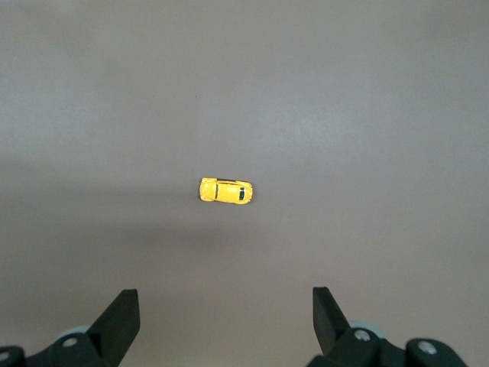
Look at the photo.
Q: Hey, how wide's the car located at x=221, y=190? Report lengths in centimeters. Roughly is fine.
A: about 4 cm
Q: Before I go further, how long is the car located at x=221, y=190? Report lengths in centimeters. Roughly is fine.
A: about 10 cm
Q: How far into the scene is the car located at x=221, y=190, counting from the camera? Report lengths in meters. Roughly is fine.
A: about 0.57 m
